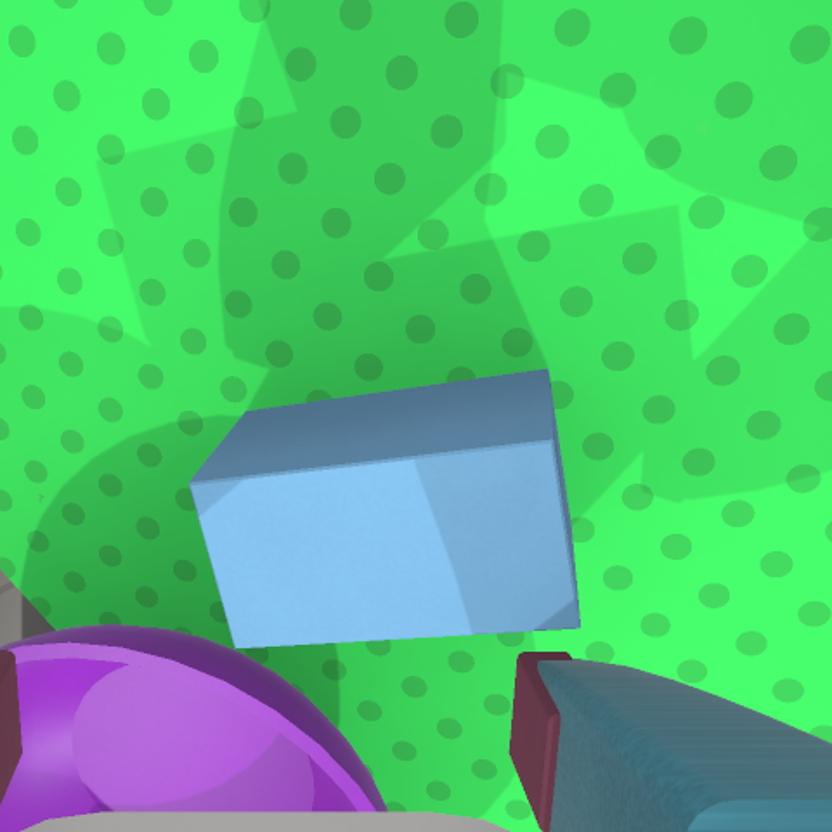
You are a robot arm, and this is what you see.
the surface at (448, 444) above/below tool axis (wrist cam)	39 mm up
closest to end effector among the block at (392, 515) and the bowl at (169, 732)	the block
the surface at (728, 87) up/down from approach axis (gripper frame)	89 mm up
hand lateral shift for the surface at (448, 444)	26 mm to the right
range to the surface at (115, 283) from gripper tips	79 mm
